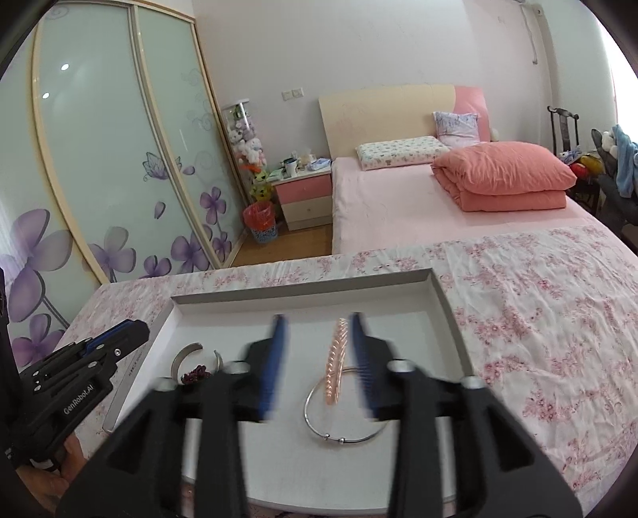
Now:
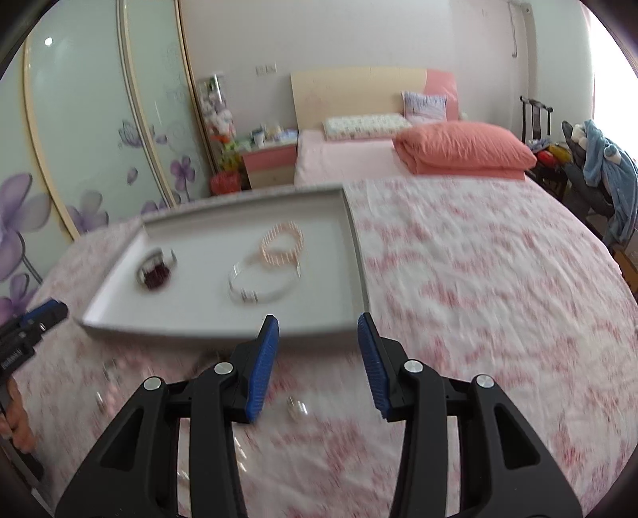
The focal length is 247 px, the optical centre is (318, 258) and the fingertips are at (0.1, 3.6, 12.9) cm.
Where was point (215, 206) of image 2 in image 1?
[265, 288]
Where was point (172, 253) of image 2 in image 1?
[216, 352]
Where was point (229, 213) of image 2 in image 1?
[285, 296]
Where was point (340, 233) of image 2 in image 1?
[432, 329]
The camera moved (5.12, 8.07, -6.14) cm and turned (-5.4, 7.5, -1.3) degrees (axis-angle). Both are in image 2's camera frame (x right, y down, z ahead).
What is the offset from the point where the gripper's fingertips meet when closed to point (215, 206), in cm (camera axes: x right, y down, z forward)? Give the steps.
Same point in image 1: (265, 288)
Lens distortion: too large to triangulate
Depth by eye ≈ 32.0 cm
Right of the camera ≈ -14.5 cm
Down from the camera ≈ -7.4 cm
From the fingertips = (right, down, depth) − fingertips = (-14.5, -7.4, 32.0) − (0.1, 3.6, 12.9) = (-14.6, -11.0, 19.1) cm
Between the fingers? no
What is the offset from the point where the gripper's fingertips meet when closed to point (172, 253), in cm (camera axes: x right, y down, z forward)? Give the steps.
Same point in image 1: (216, 352)
Lens distortion: too large to triangulate
Depth by eye ≈ 27.7 cm
Right of the camera ≈ -18.7 cm
Down from the camera ≈ -0.7 cm
From the fingertips = (right, down, depth) − fingertips = (-18.7, -0.7, 27.7) − (0.1, 3.6, 12.9) = (-18.8, -4.3, 14.8) cm
Between the fingers? no
